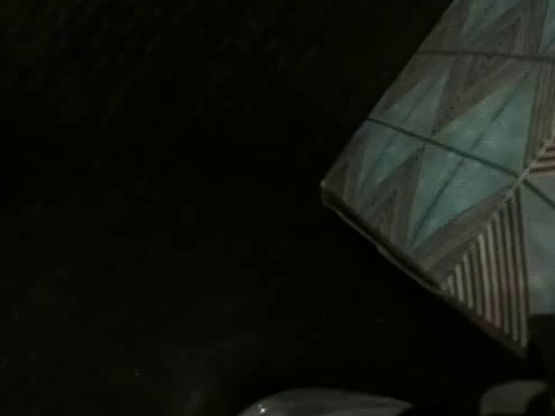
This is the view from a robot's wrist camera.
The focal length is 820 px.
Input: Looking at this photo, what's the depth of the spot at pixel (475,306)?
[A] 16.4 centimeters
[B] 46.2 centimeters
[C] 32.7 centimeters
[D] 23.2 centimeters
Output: A
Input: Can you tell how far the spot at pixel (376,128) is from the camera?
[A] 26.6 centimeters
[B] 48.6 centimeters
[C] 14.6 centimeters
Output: A
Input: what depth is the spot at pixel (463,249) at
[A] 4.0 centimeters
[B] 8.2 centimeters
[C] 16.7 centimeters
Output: C
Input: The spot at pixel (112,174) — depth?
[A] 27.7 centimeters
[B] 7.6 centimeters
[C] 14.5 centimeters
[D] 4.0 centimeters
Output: A
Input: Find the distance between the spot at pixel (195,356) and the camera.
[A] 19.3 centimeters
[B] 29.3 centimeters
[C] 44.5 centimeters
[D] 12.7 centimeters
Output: B
